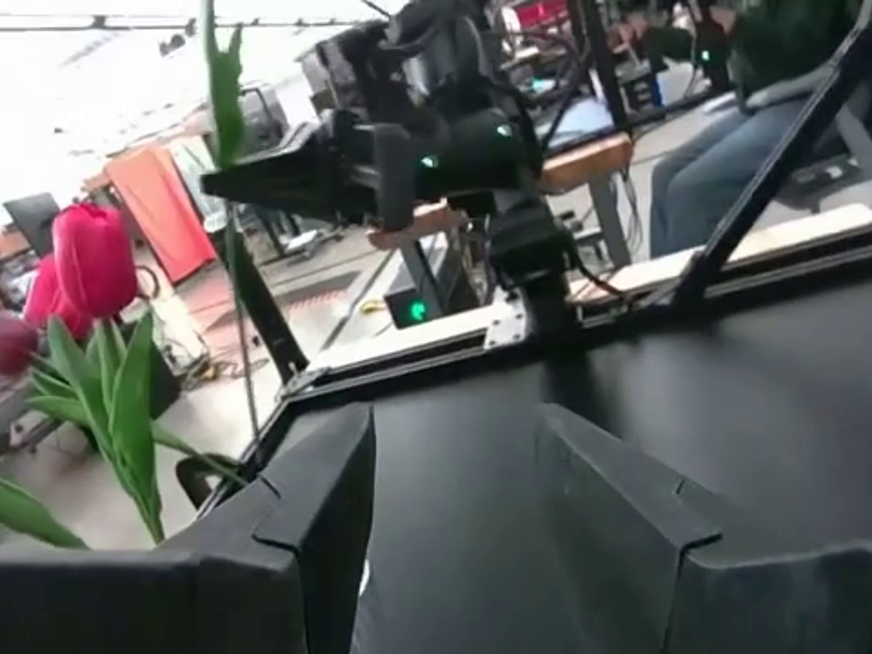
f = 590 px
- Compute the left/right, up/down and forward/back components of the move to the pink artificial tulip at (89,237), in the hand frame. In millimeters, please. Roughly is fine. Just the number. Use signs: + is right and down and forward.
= [-137, -11, +135]
